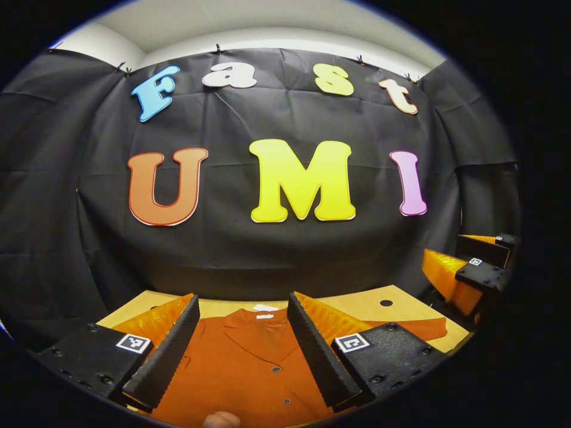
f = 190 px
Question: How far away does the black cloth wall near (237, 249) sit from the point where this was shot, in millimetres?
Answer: Approximately 583 mm

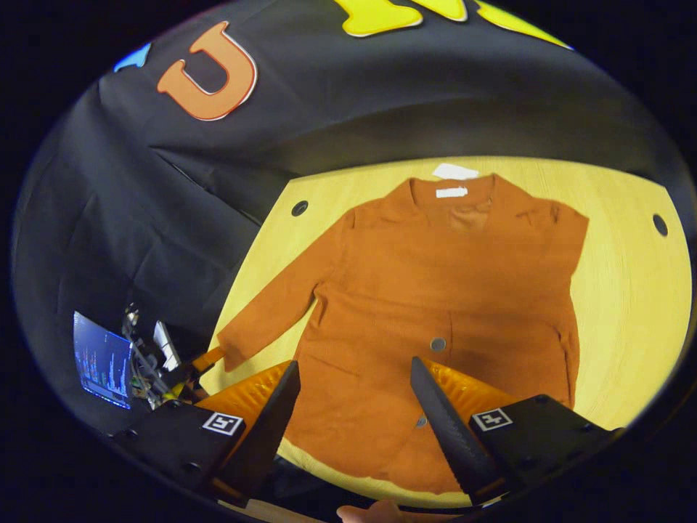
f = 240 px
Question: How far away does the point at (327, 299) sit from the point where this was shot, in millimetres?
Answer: Approximately 408 mm

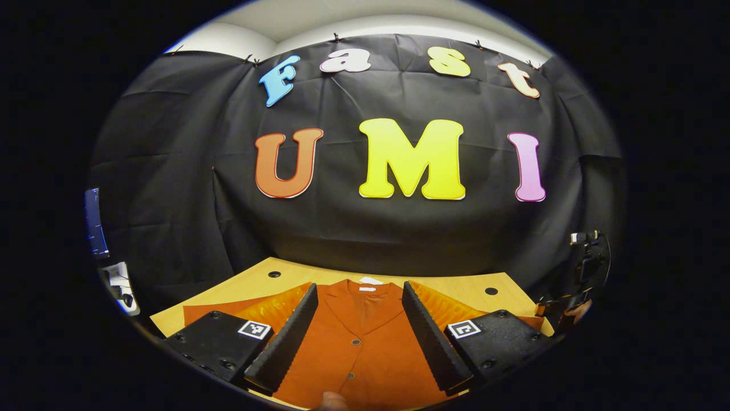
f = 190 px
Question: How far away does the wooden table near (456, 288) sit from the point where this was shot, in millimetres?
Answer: Approximately 535 mm

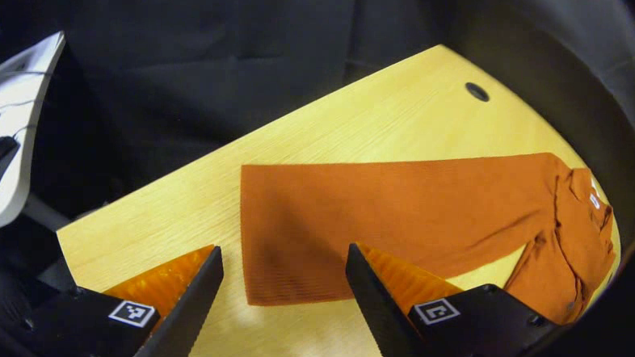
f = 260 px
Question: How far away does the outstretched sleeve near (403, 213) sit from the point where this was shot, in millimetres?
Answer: Approximately 215 mm

